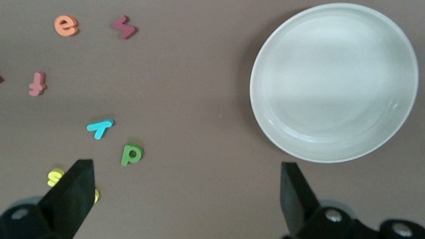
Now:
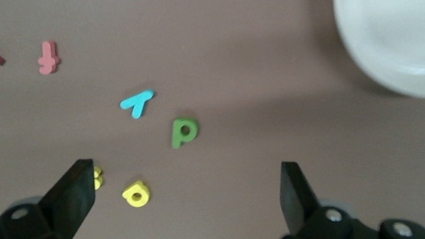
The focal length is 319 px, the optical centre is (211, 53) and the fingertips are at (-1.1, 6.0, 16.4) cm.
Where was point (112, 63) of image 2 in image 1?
[85, 96]
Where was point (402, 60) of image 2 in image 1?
[296, 131]
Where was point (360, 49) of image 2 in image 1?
[264, 118]
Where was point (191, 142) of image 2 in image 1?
[135, 163]
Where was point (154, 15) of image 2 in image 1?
[122, 67]
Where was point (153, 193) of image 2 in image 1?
[102, 196]
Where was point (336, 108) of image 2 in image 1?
[247, 156]
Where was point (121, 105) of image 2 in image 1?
[87, 128]
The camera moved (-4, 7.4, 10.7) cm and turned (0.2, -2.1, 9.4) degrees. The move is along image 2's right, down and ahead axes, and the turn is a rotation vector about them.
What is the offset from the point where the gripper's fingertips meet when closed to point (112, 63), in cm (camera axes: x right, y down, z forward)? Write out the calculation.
Same point in image 1: (85, 96)
Lens distortion: small
With the camera's turn undone = (85, 96) rotated by (-0.2, 2.1, -9.4) degrees = (107, 115)
Parallax in y = 115 - 63 = 52 px
Pixels from centre = 115 - 53 = 62 px
Depth = (focal length · move down - pixels from centre · move ahead) / parallax = (319 · 7.4 - 62 · 10.7) / 52 = (2360.6 - 663.4) / 52 = 1697.2 / 52 = 32.6 cm
Right of the camera = (x - centre x) · depth / focal length = (112 - 211) · 32.6 / 319 = -10.1 cm
Down from the camera = (y - centre y) · depth / focal length = (63 - 53) · 32.6 / 319 = 1.0 cm
From the fingertips = (right, down, depth) - fingertips = (-10.1, 1.0, 32.6) - (-1.1, 6.0, 16.4) = (-9.0, -5.0, 16.2) cm
Between the fingers? no
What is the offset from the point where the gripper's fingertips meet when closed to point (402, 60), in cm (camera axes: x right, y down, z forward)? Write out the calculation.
Same point in image 1: (296, 131)
Lens distortion: small
With the camera's turn undone = (296, 131) rotated by (-0.2, 2.1, -9.4) degrees = (321, 117)
Parallax in x = 321 - 402 = -81 px
Pixels from centre = 321 - 211 = 110 px
Depth = (focal length · move right - pixels from centre · move ahead) / parallax = (319 · (-4) - 110 · 10.7) / (-81) = (-1276 - 1177) / (-81) = -2453 / (-81) = 30.3 cm
Right of the camera ≈ 18.3 cm
Down from the camera ≈ 0.7 cm
From the fingertips = (right, down, depth) - fingertips = (18.3, 0.7, 30.3) - (-1.1, 6.0, 16.4) = (19.4, -5.3, 13.9) cm
Between the fingers? no
